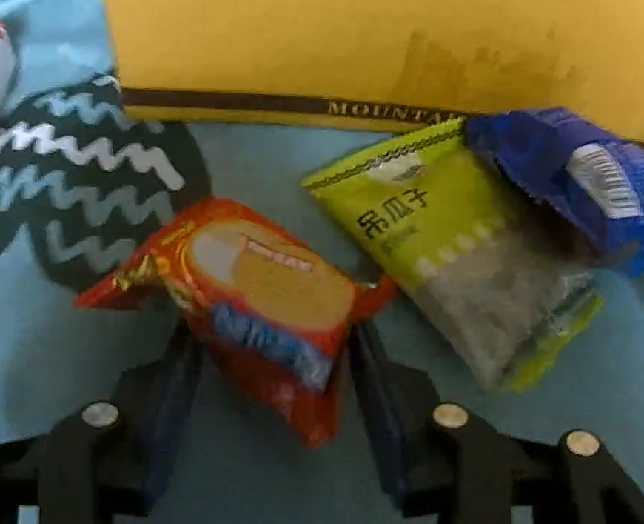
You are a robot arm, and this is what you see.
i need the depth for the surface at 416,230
14.7 centimeters.
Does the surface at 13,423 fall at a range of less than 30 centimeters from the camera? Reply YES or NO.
YES.
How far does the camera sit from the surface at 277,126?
18.6 centimeters.
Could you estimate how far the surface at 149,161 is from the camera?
16.8 centimeters.
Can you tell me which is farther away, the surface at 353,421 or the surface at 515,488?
The surface at 353,421.
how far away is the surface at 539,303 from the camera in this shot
14.1 centimeters.
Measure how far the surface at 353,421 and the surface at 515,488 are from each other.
6.1 centimeters.
